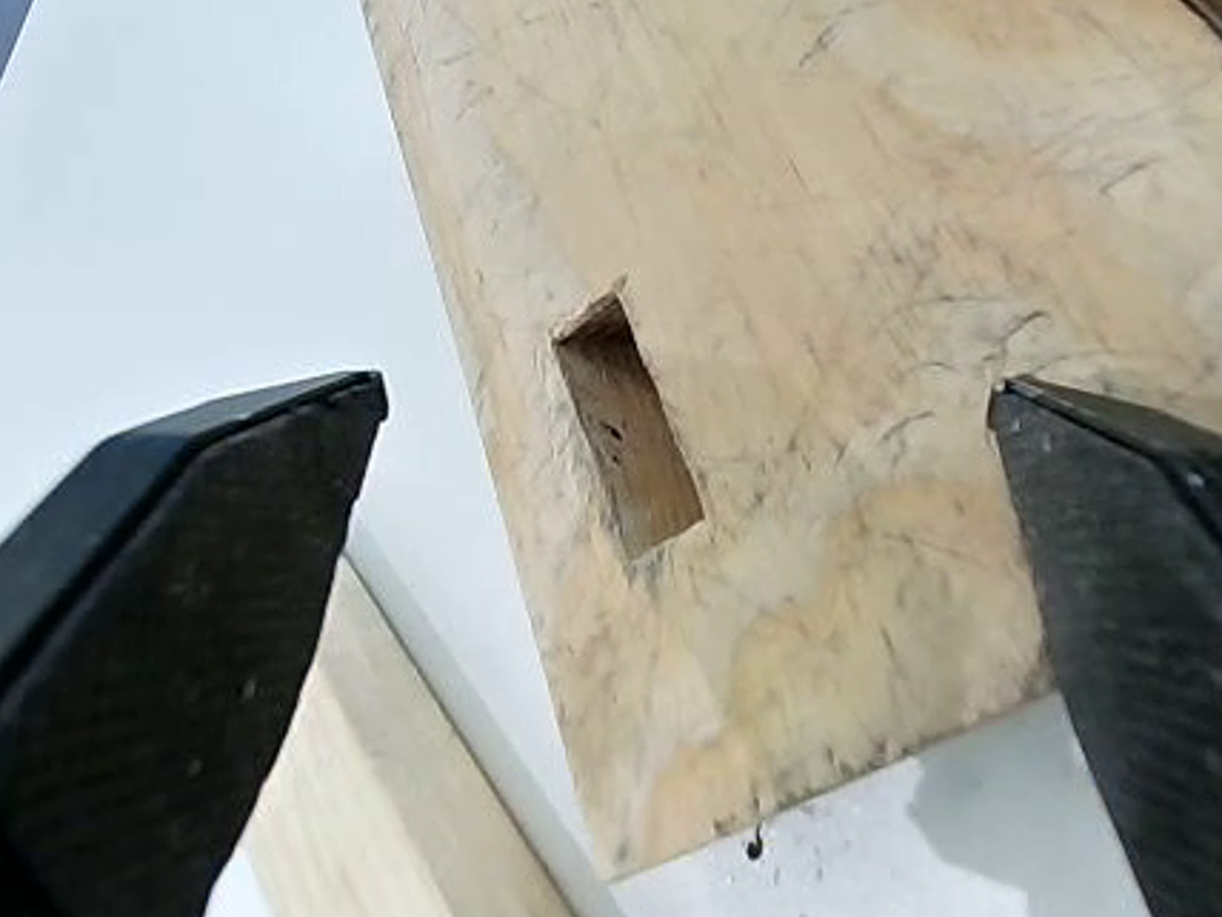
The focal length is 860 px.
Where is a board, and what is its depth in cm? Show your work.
Position in the image: (406, 887)
Endpoints: (275, 911), (484, 777)
Apparent span = √((484 − 275)² + (911 − 777)²) = 248 px
True span ≈ 3.8 cm
Distance = focal length × true span ÷ apparent span = 860 × 3.8 ÷ 248 = 13.2 cm
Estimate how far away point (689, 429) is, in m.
0.112
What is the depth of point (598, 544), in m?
0.113
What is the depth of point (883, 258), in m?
0.106
